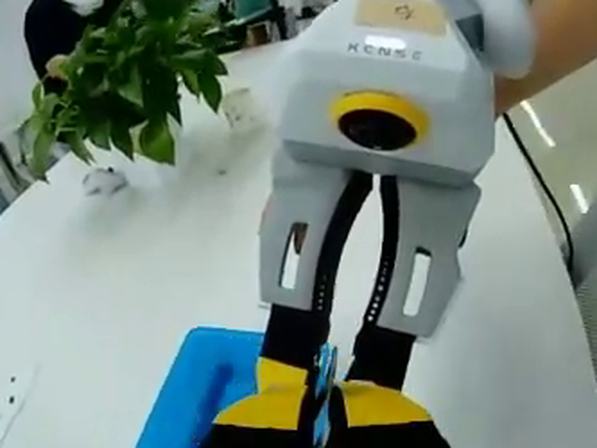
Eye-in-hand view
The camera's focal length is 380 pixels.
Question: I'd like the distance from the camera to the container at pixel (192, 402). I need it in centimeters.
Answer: I'd say 29.0 cm.

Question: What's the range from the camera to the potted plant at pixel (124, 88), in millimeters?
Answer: Around 459 mm.

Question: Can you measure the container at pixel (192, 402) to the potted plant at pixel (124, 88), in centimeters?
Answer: My estimate is 40.4 cm.

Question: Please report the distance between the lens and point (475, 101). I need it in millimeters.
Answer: Roughly 92 mm.

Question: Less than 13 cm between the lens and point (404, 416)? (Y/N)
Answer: Y.

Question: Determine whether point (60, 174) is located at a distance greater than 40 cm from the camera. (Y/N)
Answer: Y.

